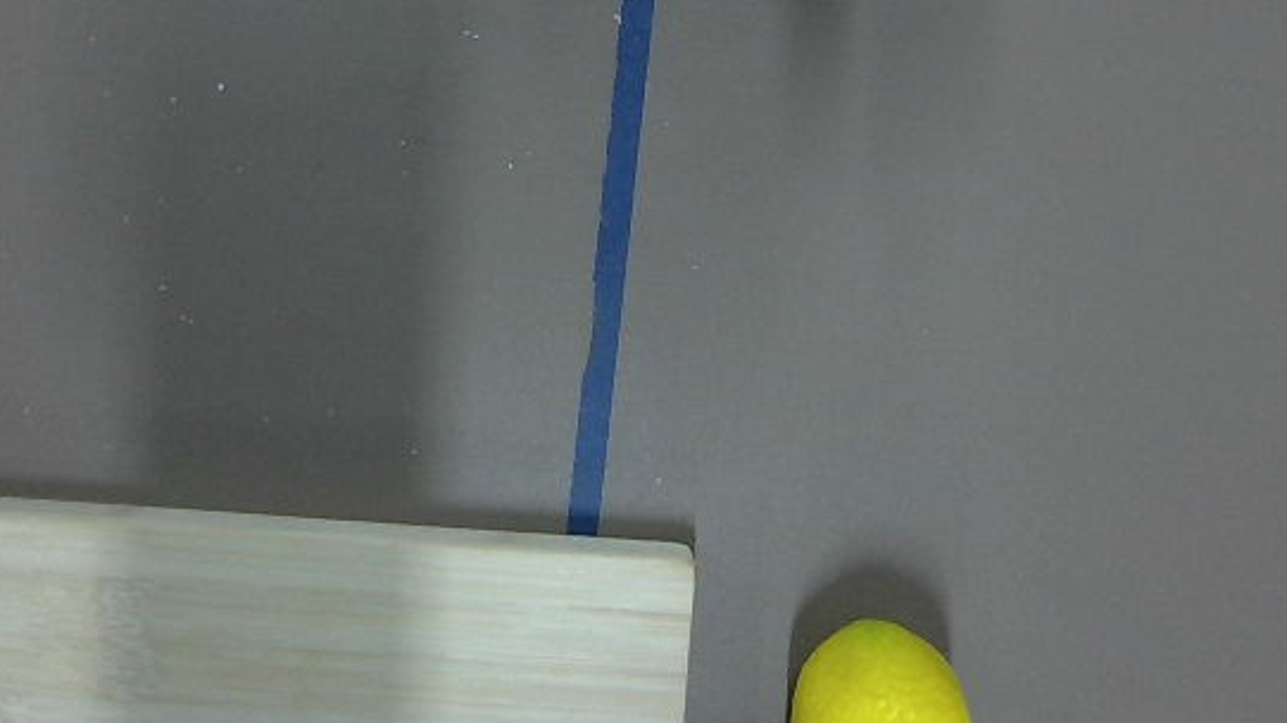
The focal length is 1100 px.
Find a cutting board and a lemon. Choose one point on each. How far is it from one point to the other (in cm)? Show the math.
Cutting board: pixel (74, 640), depth ≈ 32.8 cm
Lemon: pixel (879, 705), depth ≈ 31.1 cm
Offset in the image plane ≈ 23.7 cm
Depth offset = 32.8 − 31.1 = 1.7 cm
Straight-line distance = √(offset in the image plane² + depth offset²) = √(23.7² + 1.7²) = 23.8 cm
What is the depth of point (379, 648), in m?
0.332
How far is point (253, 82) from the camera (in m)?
0.335
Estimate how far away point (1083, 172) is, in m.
0.344
